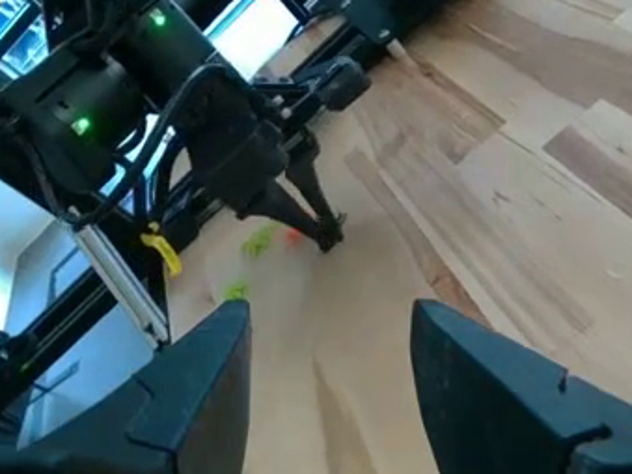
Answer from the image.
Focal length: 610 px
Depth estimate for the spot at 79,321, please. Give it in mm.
630
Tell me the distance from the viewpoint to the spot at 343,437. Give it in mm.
351
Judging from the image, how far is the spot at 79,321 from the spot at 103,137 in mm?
347
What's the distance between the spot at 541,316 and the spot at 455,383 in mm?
248
